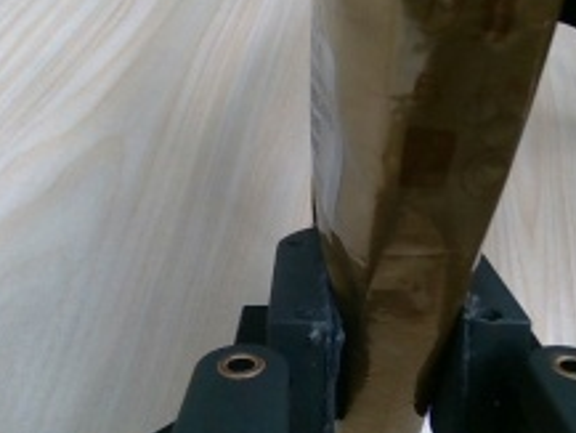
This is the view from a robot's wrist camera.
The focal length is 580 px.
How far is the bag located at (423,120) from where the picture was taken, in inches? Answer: I'd estimate 2.1 in.
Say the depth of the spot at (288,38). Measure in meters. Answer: Approximately 0.293 m.
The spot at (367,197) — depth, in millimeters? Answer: 63 mm from the camera.
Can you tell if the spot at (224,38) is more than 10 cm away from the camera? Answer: Yes
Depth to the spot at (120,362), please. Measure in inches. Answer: Roughly 6.6 in from the viewpoint.
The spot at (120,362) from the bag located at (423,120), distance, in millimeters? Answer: About 139 mm, straight-line.
